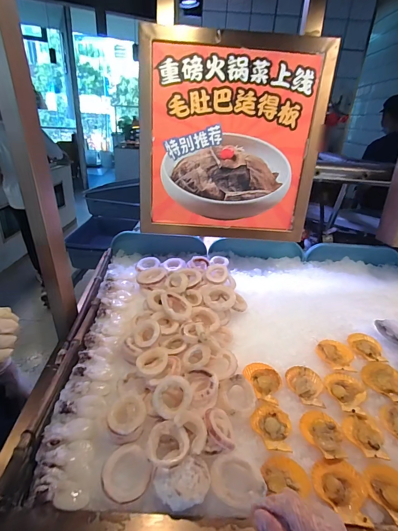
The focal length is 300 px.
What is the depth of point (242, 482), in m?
0.371
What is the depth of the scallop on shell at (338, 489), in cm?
38.5
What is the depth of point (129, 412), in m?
0.416
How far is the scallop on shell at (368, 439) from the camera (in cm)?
44.0
